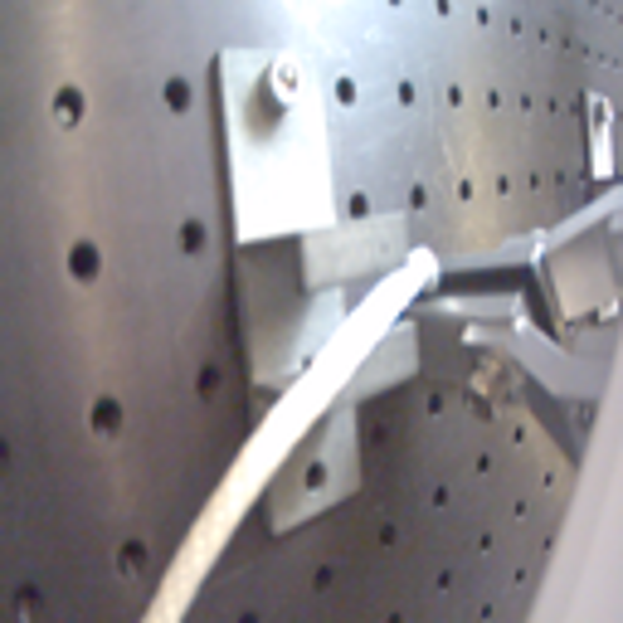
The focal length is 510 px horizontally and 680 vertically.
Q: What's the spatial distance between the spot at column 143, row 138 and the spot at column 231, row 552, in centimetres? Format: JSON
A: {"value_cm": 7.3}
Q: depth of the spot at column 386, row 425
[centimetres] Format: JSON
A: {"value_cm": 14.4}
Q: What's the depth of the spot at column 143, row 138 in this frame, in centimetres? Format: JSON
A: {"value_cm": 10.0}
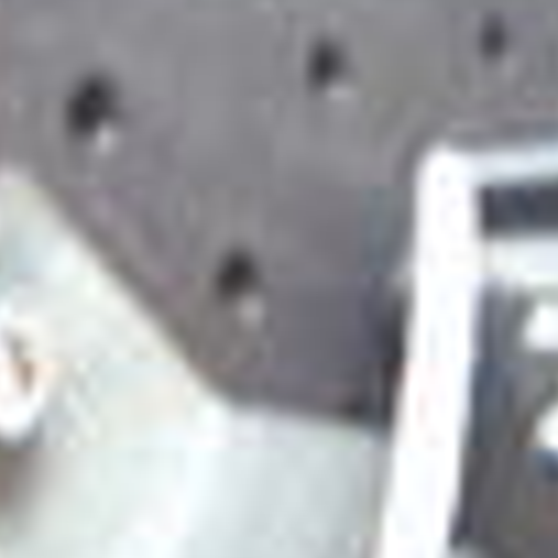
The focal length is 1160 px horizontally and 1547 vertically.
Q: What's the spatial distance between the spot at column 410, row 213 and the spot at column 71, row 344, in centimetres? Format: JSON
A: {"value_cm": 5.4}
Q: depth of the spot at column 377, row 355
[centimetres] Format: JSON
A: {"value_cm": 14.8}
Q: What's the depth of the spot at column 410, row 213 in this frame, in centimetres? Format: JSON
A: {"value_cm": 15.2}
